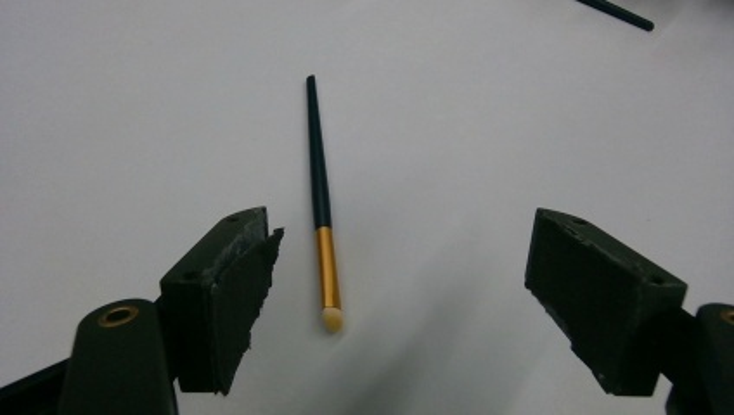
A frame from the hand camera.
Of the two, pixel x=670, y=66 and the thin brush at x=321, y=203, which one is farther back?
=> Pixel x=670, y=66 is deeper.
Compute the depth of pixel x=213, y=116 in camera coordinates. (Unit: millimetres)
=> The camera is 205 mm from pixel x=213, y=116.
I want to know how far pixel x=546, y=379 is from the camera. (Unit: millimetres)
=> It's about 134 mm away.
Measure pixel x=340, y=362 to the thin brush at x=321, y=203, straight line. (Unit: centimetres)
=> About 6.7 cm apart.
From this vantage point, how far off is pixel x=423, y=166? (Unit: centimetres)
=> Roughly 19.0 cm from the viewpoint.
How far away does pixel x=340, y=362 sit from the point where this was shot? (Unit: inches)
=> About 5.3 in.
